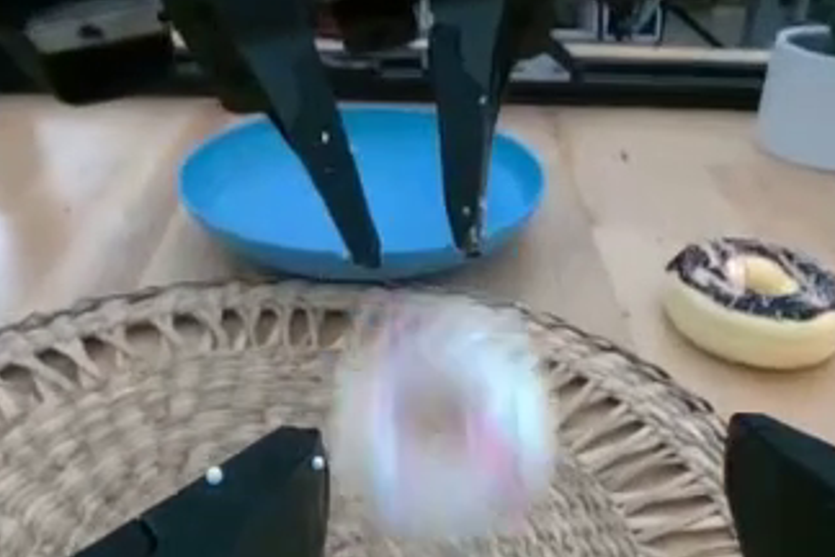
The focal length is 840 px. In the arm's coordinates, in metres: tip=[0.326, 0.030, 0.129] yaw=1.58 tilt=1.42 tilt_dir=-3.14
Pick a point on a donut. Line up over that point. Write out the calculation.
Donut: at (758, 302)
Spot straight below the gripper: below the image
Offset right in the image ≈ 0.118 m
Offset up in the image ≈ 0.224 m
Image right, in the arm's axes = (cos(yaw), sin(yaw)) = (cos(1.58), sin(1.58)) = (-0.009, 1.000)
Image up, in the arm's axes = (-sin(yaw), cos(yaw)) = (-1.000, -0.009)
Move = offset right × image right + offset up × image up = 0.118 × (-0.009, 1.000) + 0.224 × (-1.000, -0.009) = (-0.225, 0.116) m
New position = tip + move = (0.326, 0.030) + (-0.225, 0.116) = (0.101, 0.146) m
Length of the move = √((-0.225)² + 0.116²) = 0.253 m
Already lined up (within 0.02 m)? 0.253 ≥ 0.02, so no
